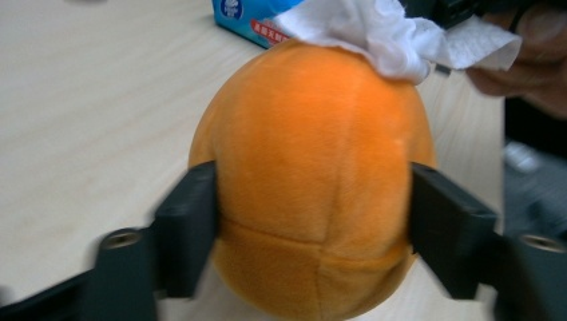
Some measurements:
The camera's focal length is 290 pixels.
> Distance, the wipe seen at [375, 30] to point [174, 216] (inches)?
3 inches
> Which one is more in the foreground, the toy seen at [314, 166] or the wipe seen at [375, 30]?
the toy
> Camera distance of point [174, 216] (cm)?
6 centimetres
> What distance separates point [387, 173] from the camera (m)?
0.08 metres
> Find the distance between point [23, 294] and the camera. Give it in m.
0.14 metres
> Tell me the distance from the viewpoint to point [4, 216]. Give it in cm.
16 centimetres
